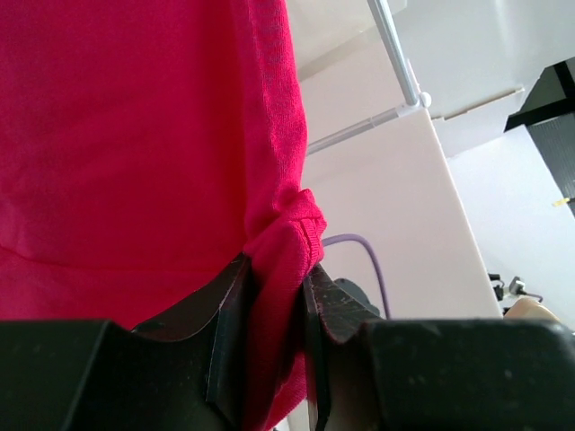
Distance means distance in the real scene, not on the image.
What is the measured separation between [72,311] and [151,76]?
0.420 feet

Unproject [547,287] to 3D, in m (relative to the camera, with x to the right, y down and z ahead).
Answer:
(1.254, 0.327, 1.693)

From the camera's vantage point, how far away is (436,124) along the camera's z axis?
1500mm

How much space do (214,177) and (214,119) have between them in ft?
0.089

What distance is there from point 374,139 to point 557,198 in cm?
144.1

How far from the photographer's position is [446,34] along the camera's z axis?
3.126ft

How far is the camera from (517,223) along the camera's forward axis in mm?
1774

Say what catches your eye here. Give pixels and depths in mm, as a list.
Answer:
- t-shirt [135,135]: 175 mm

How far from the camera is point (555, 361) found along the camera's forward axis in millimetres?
31

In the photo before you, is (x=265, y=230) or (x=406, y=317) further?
(x=406, y=317)

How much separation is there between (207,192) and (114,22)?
3.82 inches

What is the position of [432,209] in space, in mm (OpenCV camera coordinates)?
(312, -24, 767)

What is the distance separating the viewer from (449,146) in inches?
70.86

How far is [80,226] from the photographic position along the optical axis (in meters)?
0.183

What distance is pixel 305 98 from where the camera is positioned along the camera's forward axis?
36.35 inches

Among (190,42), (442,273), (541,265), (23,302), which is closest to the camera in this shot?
(190,42)

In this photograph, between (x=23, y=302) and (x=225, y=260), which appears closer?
(x=225, y=260)

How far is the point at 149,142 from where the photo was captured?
17.4cm
